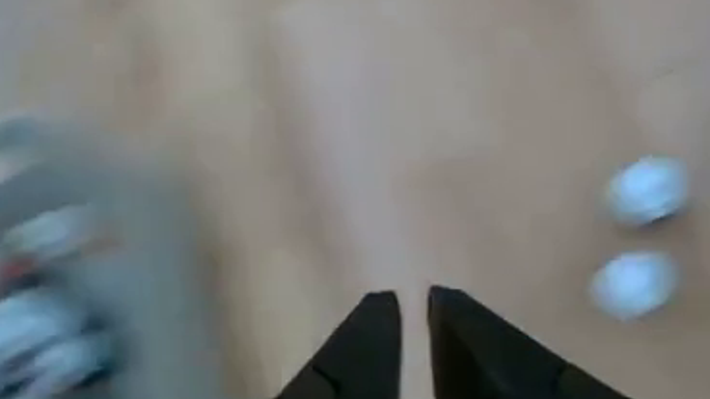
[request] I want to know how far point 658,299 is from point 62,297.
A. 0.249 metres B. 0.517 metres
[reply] A.
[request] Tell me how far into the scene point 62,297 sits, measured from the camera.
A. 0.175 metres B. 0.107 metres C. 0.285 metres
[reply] C.
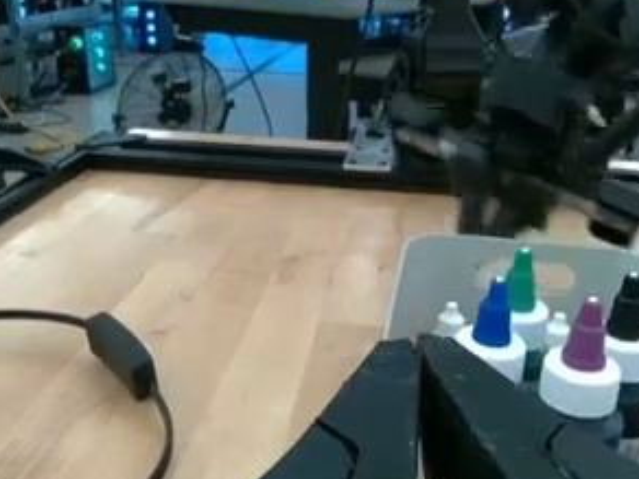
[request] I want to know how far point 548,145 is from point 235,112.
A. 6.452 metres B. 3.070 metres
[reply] B.
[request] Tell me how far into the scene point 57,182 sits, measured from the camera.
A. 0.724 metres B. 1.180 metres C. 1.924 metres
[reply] A.
